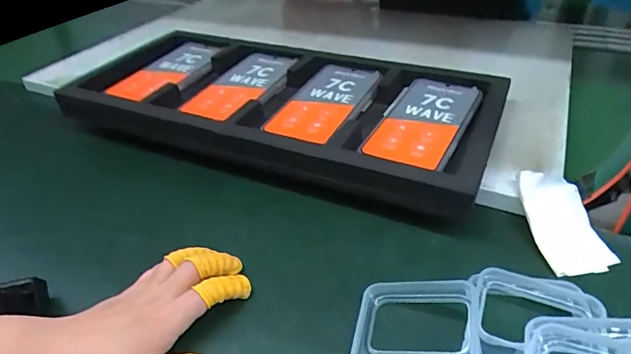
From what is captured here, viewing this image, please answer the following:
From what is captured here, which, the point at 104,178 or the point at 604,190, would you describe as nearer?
the point at 604,190

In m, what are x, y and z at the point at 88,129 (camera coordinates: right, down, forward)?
(-0.268, -0.056, 0.510)

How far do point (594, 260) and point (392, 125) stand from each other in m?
0.205

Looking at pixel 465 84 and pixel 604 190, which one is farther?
pixel 465 84

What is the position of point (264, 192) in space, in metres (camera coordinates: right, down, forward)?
(-0.053, 0.016, 0.444)

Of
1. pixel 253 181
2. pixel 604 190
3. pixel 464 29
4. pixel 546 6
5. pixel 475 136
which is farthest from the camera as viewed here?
pixel 546 6

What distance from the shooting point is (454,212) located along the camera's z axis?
0.350 m

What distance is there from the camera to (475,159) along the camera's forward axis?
0.378m

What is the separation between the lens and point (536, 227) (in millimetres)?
355

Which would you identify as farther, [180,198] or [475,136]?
[180,198]

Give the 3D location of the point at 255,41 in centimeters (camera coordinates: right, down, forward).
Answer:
(-8.8, -19.7, 62.9)

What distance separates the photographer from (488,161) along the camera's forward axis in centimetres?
41.4

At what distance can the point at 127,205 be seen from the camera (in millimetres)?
530

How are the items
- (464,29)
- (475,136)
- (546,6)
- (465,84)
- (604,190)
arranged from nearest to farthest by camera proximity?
1. (604,190)
2. (475,136)
3. (465,84)
4. (464,29)
5. (546,6)

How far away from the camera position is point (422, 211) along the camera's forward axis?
14.51 inches

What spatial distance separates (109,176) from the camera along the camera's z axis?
0.525 m

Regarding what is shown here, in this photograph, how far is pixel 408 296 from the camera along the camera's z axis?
31.5cm

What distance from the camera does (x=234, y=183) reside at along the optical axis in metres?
0.459

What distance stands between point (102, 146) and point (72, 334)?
295 millimetres

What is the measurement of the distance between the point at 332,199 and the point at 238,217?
139 mm

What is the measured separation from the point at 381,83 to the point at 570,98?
0.228 meters

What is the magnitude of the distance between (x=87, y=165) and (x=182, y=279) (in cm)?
29.9

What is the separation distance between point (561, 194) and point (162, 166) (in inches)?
15.97
